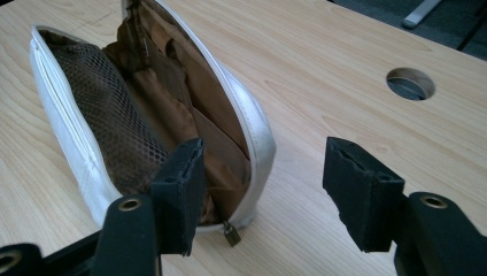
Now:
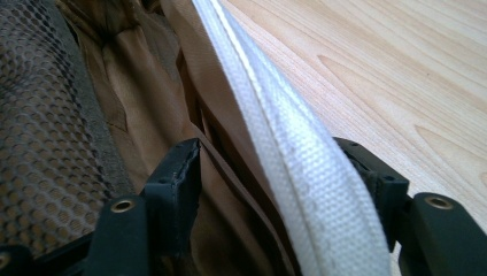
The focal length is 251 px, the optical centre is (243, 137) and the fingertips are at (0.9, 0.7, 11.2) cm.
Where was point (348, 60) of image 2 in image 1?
[283, 82]
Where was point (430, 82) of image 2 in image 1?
[329, 92]
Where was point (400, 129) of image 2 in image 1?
[314, 118]
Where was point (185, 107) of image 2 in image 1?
[186, 112]
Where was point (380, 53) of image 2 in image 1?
[301, 78]
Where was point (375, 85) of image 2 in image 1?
[299, 96]
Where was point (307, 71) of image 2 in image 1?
[258, 90]
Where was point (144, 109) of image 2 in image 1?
[154, 118]
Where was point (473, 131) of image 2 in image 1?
[353, 117]
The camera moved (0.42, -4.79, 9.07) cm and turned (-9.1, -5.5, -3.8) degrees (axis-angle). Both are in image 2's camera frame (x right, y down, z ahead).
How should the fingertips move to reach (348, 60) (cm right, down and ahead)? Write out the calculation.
Match in image 1: (283, 82)
Lens distortion: small
Corrected for the turn = (283, 82) rotated by (9.1, 5.5, 3.8) degrees = (316, 40)
Disparity in x = 316 - 348 = -32 px
Pixels from centre = 316 - 243 = 73 px
Depth = (focal length * move right - pixels from centre * move ahead) / disparity = (251 * 0.42 - 73 * 9.07) / (-32) = (105.42 - 662.11) / (-32) = -556.69 / (-32) = 17.4 cm
Right of the camera = (x - centre x) * depth / focal length = (348 - 243) * 17.4 / 251 = 7.3 cm
Down from the camera = (y - centre y) * depth / focal length = (60 - 137) * 17.4 / 251 = -5.3 cm
Offset = (right, down, depth) - fingertips = (7.3, -5.3, 17.4) - (0.9, 0.7, 11.2) = (6.4, -6.0, 6.2) cm
Is that point where the fingertips would close? no
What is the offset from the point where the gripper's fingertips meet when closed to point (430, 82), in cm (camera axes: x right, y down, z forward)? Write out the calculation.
Match in image 1: (329, 92)
Lens distortion: small
Corrected for the turn = (329, 92) rotated by (9.1, 5.5, 3.8) degrees = (366, 54)
Disparity in x = 366 - 430 = -64 px
Pixels from centre = 366 - 243 = 123 px
Depth = (focal length * move right - pixels from centre * move ahead) / disparity = (251 * 0.42 - 123 * 9.07) / (-64) = (105.42 - 1115.61) / (-64) = -1010.19 / (-64) = 15.8 cm
Right of the camera: about 11.9 cm
Down from the camera: about -3.6 cm
Offset = (right, down, depth) - fingertips = (11.9, -3.6, 15.8) - (0.9, 0.7, 11.2) = (11.0, -4.3, 4.6) cm
Is that point where the fingertips would close? no
